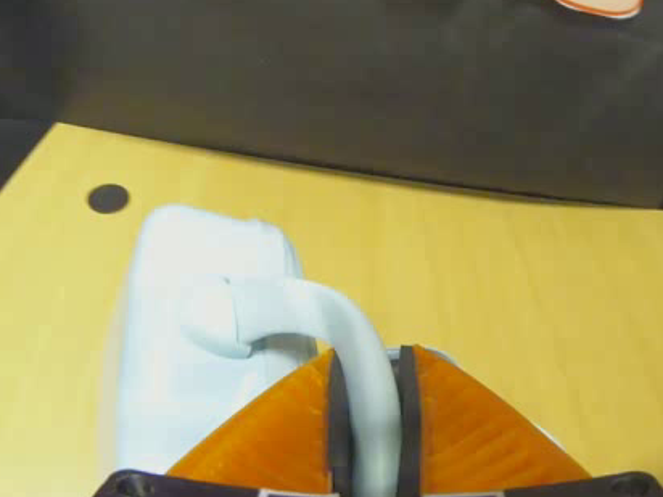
nearest pick (point x=612, y=488, point x=333, y=94):
point x=612, y=488
point x=333, y=41 depth from viewpoint:
54.9 cm
point x=570, y=369 depth from viewpoint:
53.8 cm
d(point x=169, y=74, point x=333, y=41):
21.5 cm
camera-to-point x=599, y=436 distance:
47.3 cm
